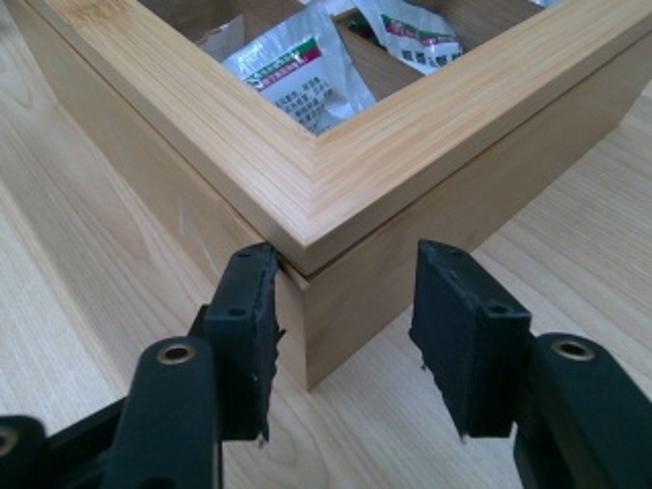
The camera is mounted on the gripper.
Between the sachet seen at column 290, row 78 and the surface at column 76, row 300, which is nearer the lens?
The sachet seen at column 290, row 78 is closest.

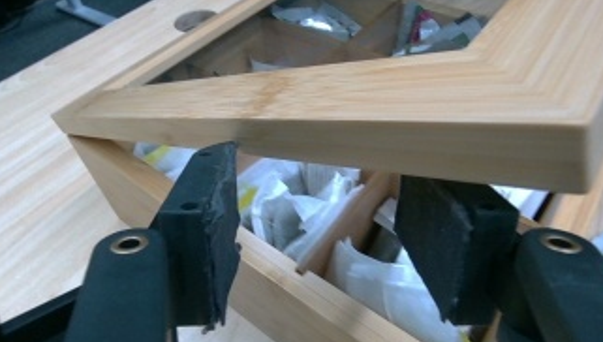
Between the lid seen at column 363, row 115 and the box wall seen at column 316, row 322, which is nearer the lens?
The lid is closest.

